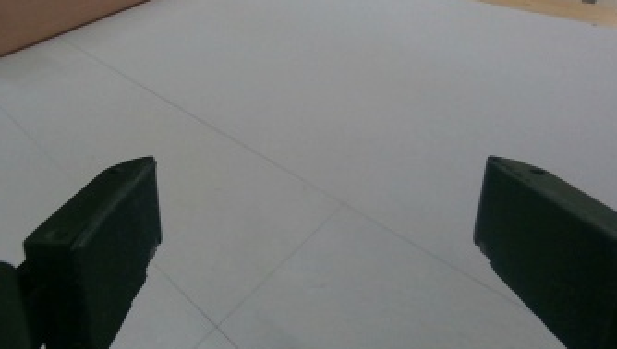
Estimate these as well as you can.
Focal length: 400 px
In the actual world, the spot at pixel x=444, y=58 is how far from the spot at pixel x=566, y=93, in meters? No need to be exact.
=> 0.09 m
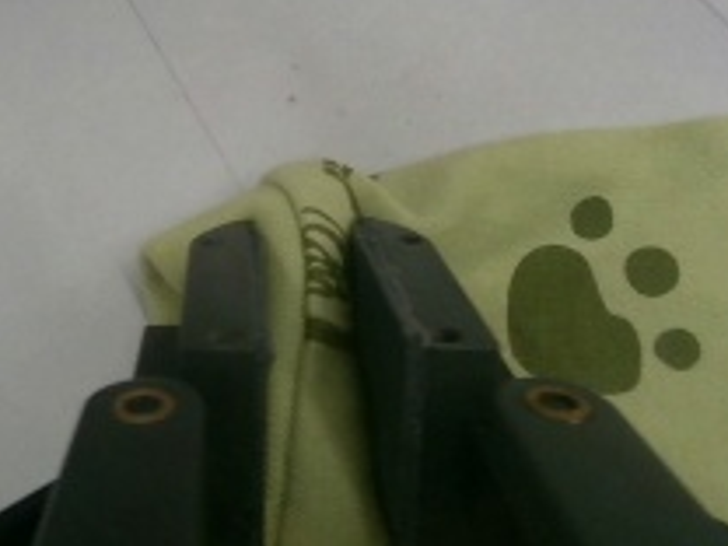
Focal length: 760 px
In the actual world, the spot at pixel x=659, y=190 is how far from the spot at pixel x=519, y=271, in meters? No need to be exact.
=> 0.03 m
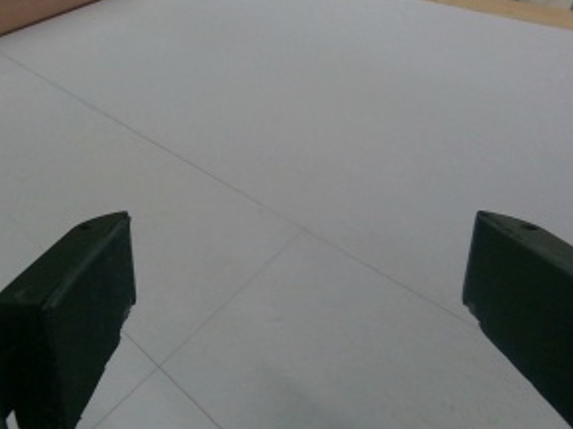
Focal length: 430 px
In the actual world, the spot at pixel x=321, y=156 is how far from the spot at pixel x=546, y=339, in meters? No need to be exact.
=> 0.19 m
